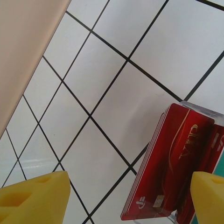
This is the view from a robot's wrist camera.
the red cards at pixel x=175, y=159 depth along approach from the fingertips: 4 cm
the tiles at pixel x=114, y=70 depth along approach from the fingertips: 19 cm
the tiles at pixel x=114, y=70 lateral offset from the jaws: Left by 2 cm
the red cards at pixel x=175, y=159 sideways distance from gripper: Right by 3 cm
